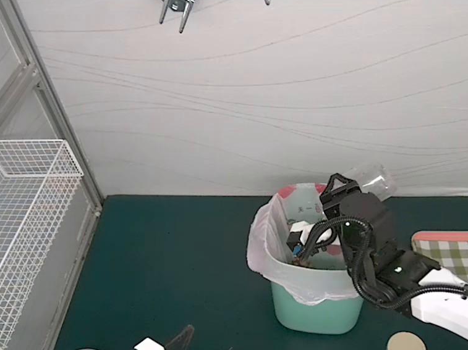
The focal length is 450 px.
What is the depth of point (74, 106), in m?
1.050
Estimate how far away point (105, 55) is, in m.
0.953
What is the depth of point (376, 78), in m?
1.010
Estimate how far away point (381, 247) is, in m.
0.607
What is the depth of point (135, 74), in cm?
98.3
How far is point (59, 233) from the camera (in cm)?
73.8
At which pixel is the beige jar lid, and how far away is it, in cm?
(405, 347), 94.2 cm
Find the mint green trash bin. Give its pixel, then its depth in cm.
(341, 315), 93.3 cm
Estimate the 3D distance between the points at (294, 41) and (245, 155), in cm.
33.6
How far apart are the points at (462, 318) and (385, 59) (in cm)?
64.8
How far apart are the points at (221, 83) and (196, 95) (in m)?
0.075
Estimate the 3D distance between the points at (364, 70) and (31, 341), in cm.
91.9
